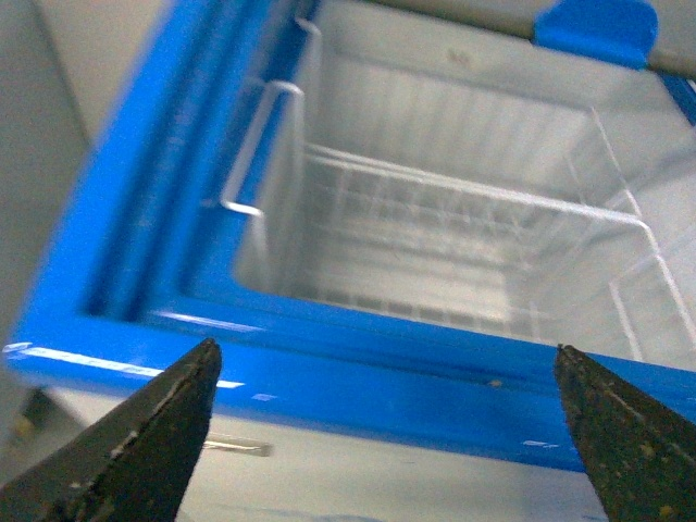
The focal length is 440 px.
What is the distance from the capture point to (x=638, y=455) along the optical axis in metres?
0.075

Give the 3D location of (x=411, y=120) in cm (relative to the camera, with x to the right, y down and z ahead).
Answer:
(9.1, -21.0, 61.7)

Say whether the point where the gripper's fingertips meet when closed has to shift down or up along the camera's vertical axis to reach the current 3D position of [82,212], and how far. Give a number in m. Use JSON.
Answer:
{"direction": "up", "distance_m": 0.046}

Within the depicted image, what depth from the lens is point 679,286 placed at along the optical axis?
391 mm

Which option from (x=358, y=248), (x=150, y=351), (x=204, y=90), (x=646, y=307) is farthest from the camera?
(x=358, y=248)

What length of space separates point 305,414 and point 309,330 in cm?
4.2

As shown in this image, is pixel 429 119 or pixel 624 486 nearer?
pixel 624 486

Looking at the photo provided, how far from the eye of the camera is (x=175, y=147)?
22.4cm

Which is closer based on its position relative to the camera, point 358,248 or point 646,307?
point 646,307

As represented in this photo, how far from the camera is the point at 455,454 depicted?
0.601ft

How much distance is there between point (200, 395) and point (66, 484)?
30 millimetres

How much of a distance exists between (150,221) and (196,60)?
113mm

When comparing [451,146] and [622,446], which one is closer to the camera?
[622,446]

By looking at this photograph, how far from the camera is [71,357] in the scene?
6.51 inches

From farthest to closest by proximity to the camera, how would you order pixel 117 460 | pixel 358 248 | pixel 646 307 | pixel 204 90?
pixel 358 248, pixel 646 307, pixel 204 90, pixel 117 460

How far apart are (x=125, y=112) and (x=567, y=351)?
9.10 inches

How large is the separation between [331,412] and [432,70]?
50.8cm

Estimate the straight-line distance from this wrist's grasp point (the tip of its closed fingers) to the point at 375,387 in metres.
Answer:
0.087

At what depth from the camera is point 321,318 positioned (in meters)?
0.208

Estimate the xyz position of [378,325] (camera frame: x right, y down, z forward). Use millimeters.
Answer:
(15, 28, 210)

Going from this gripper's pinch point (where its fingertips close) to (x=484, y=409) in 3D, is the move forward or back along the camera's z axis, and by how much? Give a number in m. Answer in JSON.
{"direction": "forward", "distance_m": 0.083}

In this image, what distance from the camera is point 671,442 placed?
69 millimetres

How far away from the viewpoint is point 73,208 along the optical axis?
0.639ft

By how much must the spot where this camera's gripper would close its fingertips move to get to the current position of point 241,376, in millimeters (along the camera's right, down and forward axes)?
(-52, 23, 75)

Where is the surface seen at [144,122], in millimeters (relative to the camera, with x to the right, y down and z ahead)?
(-105, -75, 222)

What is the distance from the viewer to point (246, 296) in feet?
0.684
